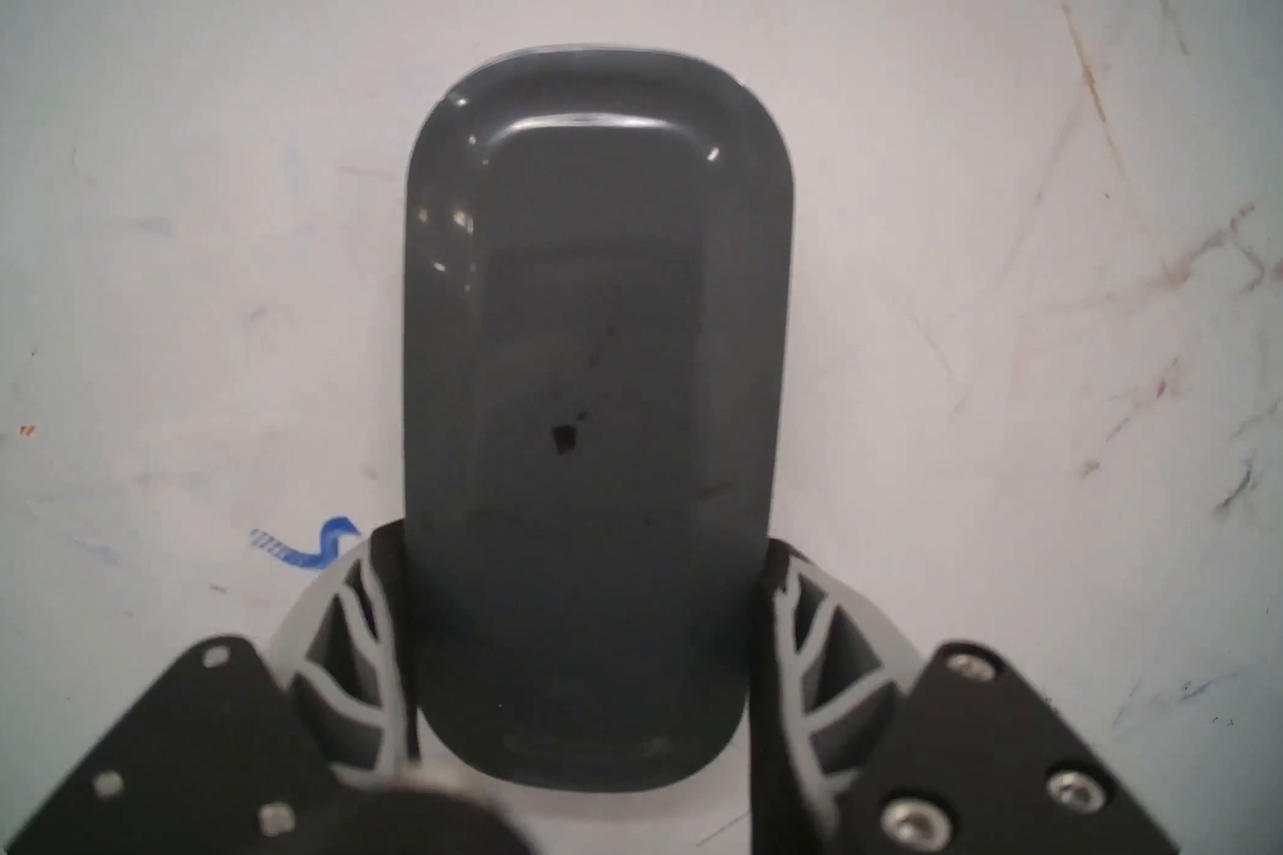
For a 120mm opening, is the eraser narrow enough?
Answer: Yes.
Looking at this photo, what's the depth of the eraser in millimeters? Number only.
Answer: 93
